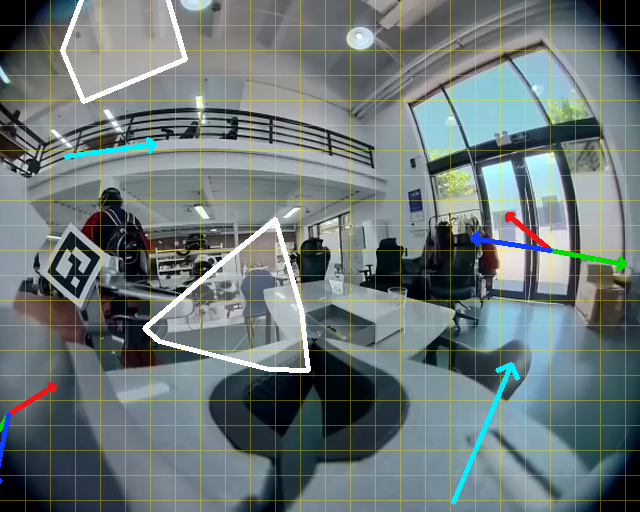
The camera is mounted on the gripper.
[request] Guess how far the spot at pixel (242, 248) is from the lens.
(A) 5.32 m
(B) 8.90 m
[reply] (A)
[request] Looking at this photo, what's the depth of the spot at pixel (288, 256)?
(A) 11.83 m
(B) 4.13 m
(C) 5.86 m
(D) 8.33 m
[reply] (C)
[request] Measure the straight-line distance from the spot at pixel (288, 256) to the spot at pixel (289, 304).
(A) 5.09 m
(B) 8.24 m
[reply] (A)
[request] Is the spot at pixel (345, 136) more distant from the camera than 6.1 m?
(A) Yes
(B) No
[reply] (B)
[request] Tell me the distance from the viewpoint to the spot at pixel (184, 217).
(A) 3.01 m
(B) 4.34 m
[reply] (B)
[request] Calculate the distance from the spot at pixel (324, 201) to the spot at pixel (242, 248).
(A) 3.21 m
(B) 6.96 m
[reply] (A)
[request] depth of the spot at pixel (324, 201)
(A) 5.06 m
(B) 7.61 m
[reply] (A)
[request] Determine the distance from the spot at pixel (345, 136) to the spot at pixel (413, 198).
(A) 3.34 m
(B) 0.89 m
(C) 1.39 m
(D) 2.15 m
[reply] (D)
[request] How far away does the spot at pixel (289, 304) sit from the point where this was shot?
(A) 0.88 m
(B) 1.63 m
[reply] (A)
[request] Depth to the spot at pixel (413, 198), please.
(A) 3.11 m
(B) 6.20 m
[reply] (A)
